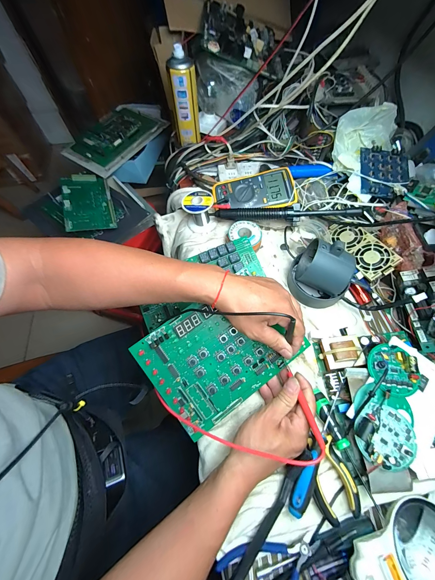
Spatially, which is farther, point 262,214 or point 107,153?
point 107,153

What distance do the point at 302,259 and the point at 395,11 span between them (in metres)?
0.69

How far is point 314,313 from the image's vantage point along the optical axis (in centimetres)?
45.4

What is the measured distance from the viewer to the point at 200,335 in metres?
0.38

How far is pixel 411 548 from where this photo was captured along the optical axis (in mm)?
321

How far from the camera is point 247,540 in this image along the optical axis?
0.33 metres

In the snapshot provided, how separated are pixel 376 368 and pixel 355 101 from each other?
1.911 ft

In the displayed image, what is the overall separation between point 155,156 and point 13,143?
0.97m

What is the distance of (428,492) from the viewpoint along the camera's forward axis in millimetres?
325

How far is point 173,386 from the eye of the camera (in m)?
0.37

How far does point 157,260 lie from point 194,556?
1.048 ft

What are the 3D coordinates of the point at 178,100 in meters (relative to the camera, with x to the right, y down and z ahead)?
(-0.089, -0.455, 0.566)

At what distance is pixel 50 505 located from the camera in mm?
324

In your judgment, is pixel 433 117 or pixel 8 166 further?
pixel 8 166

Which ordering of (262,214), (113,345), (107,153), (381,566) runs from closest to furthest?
(381,566) → (262,214) → (113,345) → (107,153)

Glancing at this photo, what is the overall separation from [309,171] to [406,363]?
0.44 metres

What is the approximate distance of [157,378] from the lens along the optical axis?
0.37 meters

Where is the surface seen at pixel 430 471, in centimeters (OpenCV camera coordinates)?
(27.0, 22.5, 31.8)

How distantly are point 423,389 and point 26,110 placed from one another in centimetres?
209.8

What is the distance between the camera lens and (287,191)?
518mm

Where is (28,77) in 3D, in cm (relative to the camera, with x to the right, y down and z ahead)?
(-97.5, -112.1, 129.2)

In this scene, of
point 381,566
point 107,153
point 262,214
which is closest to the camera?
point 381,566

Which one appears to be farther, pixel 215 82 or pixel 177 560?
pixel 215 82
